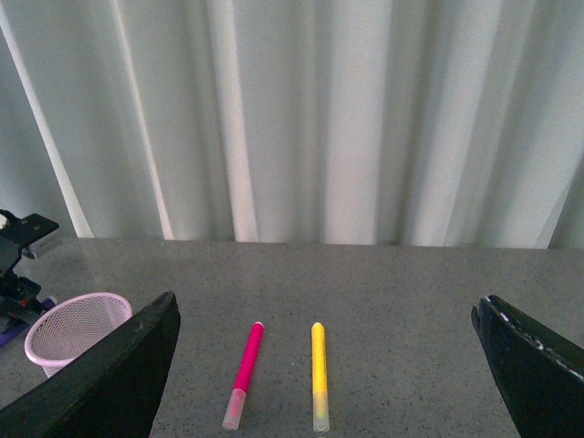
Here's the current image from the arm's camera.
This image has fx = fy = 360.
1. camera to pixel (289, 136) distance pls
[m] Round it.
approximately 0.58 metres
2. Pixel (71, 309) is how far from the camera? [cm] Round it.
approximately 34 centimetres
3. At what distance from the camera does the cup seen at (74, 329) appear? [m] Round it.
approximately 0.34 metres
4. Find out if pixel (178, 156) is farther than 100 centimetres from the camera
no
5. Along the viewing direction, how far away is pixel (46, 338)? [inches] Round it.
approximately 13 inches
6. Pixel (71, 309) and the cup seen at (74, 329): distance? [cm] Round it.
approximately 2 centimetres
